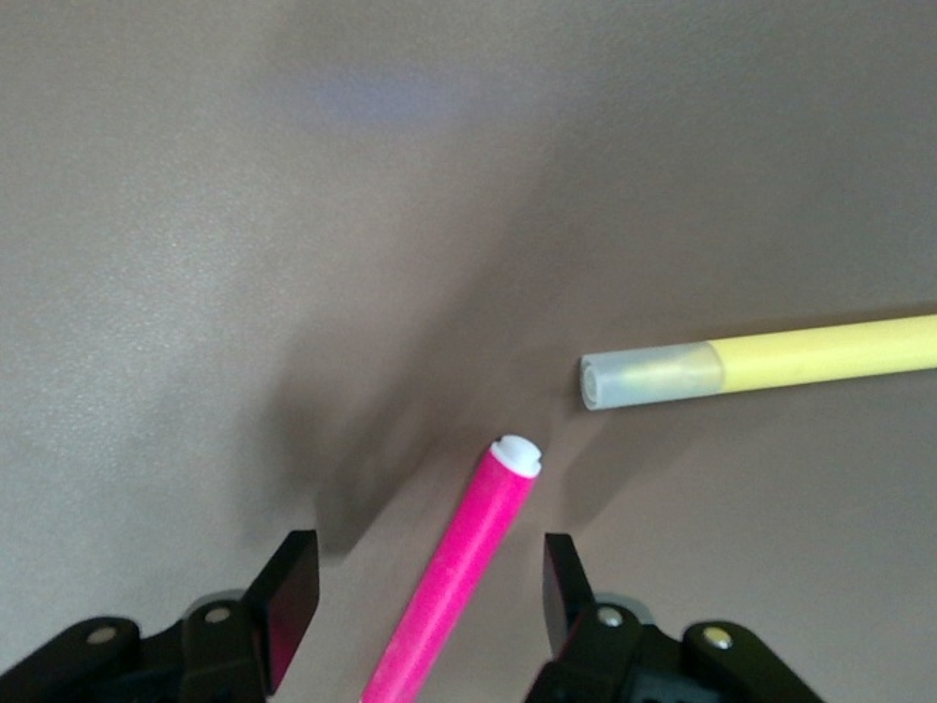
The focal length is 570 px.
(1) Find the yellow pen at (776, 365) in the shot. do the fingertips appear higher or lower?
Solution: lower
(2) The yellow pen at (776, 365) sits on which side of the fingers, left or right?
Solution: right
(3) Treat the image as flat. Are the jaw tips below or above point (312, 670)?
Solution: above
